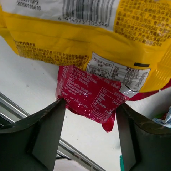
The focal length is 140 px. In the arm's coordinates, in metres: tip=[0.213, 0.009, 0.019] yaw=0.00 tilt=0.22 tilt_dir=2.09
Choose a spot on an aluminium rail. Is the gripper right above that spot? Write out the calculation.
Aluminium rail: at (5, 98)
Spot straight below the gripper: (90, 102)
Offset right in the picture ~ -0.119 m
Offset up in the picture ~ -0.023 m, after correcting for the viewing angle (in raw pixels, the point is above the landing spot)
Picture right, in the arm's axes = (cos(yaw), sin(yaw)) = (cos(0.00), sin(0.00)) = (1.000, 0.000)
Picture up, in the arm's axes = (-sin(yaw), cos(yaw)) = (0.000, 1.000)
Move = offset right * picture right + offset up * picture up = -0.119 * (1.000, 0.000) + (-0.023) * (0.000, 1.000) = (-0.119, -0.023) m
Target = tip + move = (0.213, 0.009) + (-0.119, -0.023) = (0.094, -0.014) m
Length of the move = sqrt((-0.119)**2 + (-0.023)**2) = 0.121 m
Lined up (within 0.02 m)? 0.121 >= 0.02, so no
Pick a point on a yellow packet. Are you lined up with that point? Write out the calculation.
Yellow packet: at (91, 35)
Spot straight below the gripper: (90, 102)
Offset right in the picture ~ 0.005 m
Offset up in the picture ~ 0.078 m
Picture right, in the arm's axes = (cos(yaw), sin(yaw)) = (cos(0.00), sin(0.00)) = (1.000, 0.000)
Picture up, in the arm's axes = (-sin(yaw), cos(yaw)) = (0.000, 1.000)
Move = offset right * picture right + offset up * picture up = 0.005 * (1.000, 0.000) + 0.078 * (0.000, 1.000) = (0.005, 0.078) m
Target = tip + move = (0.213, 0.009) + (0.005, 0.078) = (0.218, 0.087) m
Length of the move = sqrt(0.005**2 + 0.078**2) = 0.078 m
Lined up (within 0.02 m)? 0.078 >= 0.02, so no
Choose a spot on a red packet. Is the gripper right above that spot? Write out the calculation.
Red packet: at (91, 94)
Spot straight below the gripper: (90, 102)
Offset right in the picture ~ 0.004 m
Offset up in the picture ~ 0.028 m
Picture right, in the arm's axes = (cos(yaw), sin(yaw)) = (cos(0.00), sin(0.00)) = (1.000, 0.000)
Picture up, in the arm's axes = (-sin(yaw), cos(yaw)) = (0.000, 1.000)
Move = offset right * picture right + offset up * picture up = 0.004 * (1.000, 0.000) + 0.028 * (0.000, 1.000) = (0.004, 0.028) m
Target = tip + move = (0.213, 0.009) + (0.004, 0.028) = (0.217, 0.037) m
Length of the move = sqrt(0.004**2 + 0.028**2) = 0.028 m
Lined up (within 0.02 m)? 0.028 >= 0.02, so no
